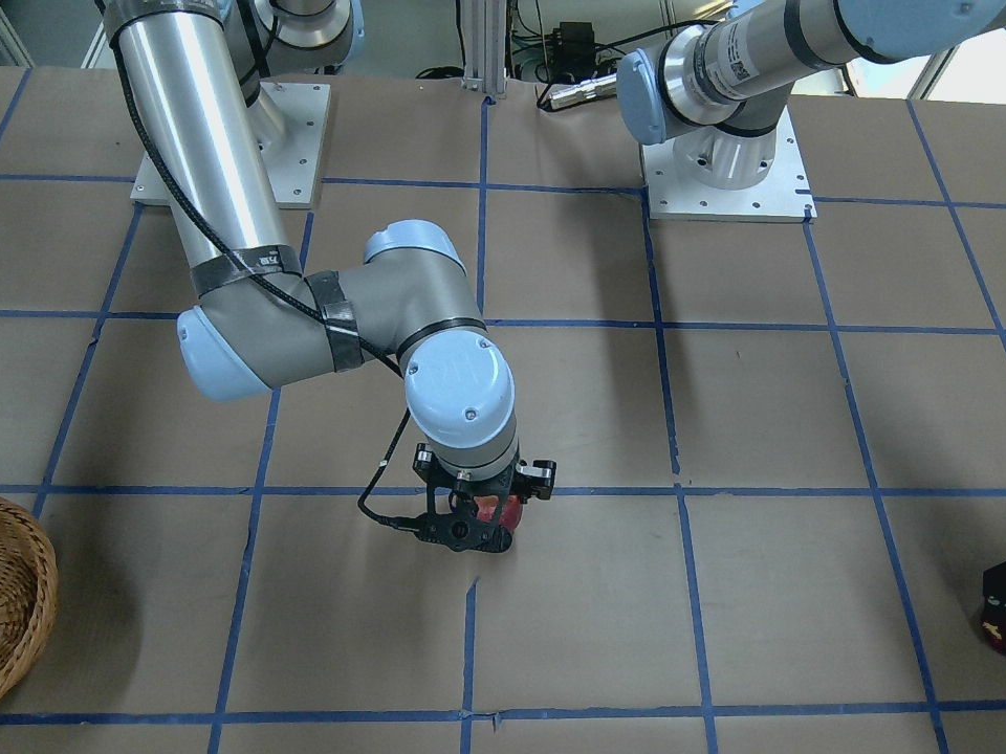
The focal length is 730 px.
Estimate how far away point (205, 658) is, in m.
0.747
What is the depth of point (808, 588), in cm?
81.7
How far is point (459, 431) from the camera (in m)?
0.520
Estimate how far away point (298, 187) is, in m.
1.055
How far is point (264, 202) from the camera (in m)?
0.554
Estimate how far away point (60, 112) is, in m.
1.124
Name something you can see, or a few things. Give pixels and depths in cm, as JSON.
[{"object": "silver cable connector", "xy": [581, 92], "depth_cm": 117.1}, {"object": "black power adapter", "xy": [572, 48], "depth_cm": 223.6}, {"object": "aluminium frame post", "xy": [484, 20], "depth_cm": 108.9}]
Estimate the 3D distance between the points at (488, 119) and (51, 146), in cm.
65.5
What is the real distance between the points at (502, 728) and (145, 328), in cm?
66.3
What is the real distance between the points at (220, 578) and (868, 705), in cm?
69.8
